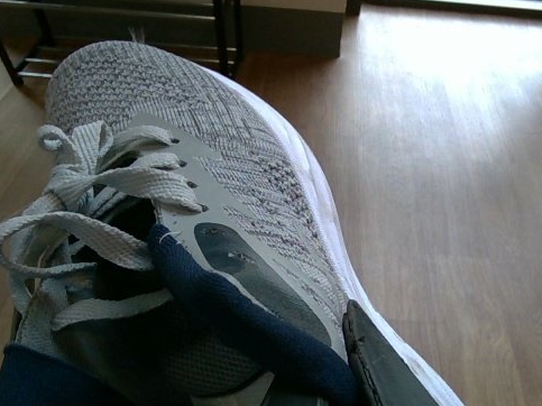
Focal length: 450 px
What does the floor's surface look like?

Brown wood-grain planks

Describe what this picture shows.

A grey knit lace-up shoe with a white sole is seen up close above a brown wooden floor, with dark blue fabric-covered gripper parts at the bottom and a dark metal rack behind.

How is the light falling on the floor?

Bright light reflects off the floor at the upper right, leaving a washed-out glare there.

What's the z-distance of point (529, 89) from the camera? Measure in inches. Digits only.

43.5

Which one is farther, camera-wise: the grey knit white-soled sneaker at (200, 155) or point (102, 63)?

point (102, 63)

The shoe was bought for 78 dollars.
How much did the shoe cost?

The shoe cost 78 dollars.

